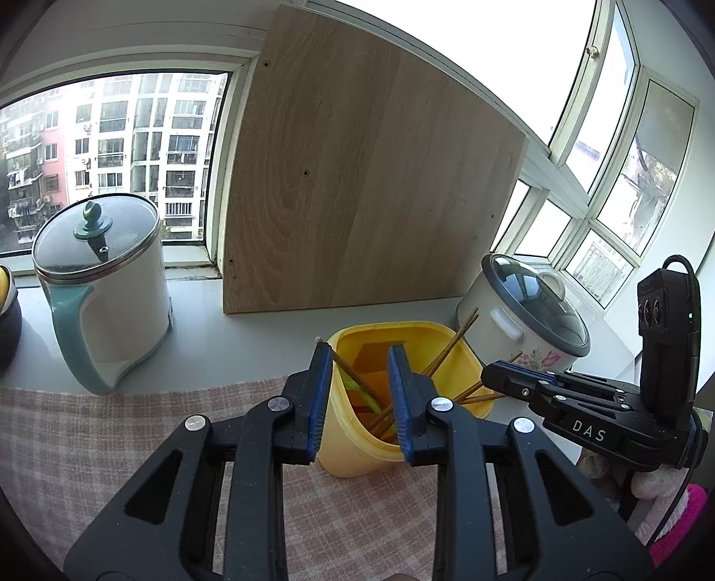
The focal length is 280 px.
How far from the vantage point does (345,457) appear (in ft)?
0.64

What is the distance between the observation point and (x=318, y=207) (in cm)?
34.7

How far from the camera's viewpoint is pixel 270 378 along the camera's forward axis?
30.8 cm

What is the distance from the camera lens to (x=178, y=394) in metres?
0.24

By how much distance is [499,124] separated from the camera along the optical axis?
0.41 metres

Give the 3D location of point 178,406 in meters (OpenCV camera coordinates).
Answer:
(-0.195, 0.135, 0.230)

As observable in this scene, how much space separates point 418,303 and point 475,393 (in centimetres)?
33.5

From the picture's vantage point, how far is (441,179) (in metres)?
0.42

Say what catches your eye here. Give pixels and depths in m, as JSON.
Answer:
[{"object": "yellow plastic tub", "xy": [353, 456], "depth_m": 0.182}]

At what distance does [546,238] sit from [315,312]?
4.205 ft

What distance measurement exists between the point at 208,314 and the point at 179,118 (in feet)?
0.95

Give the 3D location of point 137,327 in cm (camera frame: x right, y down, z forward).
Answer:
(-23.5, 4.8, 22.0)

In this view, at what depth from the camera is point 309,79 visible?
247mm

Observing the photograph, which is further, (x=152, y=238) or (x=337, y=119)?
(x=337, y=119)

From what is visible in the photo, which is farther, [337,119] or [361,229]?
[361,229]

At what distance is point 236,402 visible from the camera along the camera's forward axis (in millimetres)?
266

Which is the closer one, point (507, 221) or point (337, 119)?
point (337, 119)

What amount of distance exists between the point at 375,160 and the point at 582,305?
1.39 meters
